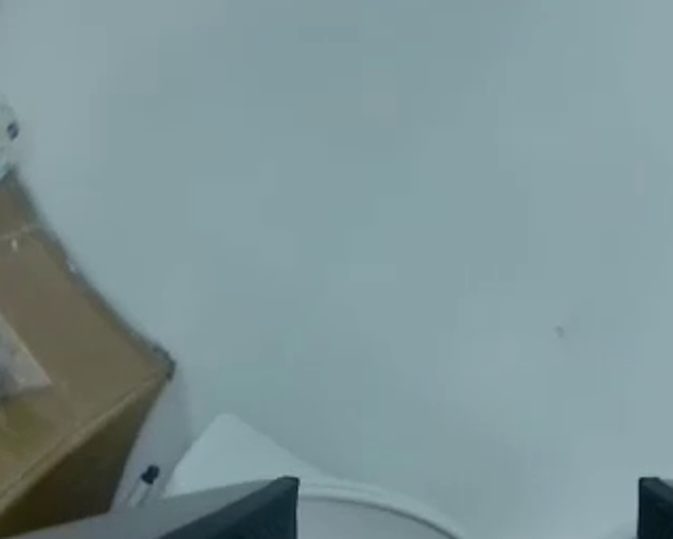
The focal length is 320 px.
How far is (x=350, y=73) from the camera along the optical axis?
39.6 cm

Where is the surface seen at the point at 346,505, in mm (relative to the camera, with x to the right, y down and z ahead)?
(-5, 167, 200)

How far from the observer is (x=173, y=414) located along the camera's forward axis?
453 millimetres

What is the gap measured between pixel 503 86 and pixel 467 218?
192mm

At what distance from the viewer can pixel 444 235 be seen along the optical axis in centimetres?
39.3

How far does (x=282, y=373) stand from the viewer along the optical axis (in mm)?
428

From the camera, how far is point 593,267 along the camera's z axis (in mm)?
368

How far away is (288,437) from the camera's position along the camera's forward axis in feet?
1.414

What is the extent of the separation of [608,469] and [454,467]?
1.090 ft

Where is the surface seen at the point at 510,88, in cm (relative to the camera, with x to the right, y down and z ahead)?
(20.9, -25.6, 37.3)

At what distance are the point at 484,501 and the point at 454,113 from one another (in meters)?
0.602

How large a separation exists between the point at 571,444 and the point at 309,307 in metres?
0.482

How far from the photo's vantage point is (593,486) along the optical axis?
381mm

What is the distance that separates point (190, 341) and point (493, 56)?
54.7 centimetres

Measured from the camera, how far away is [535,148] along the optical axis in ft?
1.221

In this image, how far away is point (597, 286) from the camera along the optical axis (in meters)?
0.368

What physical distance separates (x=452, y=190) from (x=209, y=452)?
386 mm

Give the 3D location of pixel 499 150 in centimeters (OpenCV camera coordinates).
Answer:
(19.8, -16.5, 37.9)
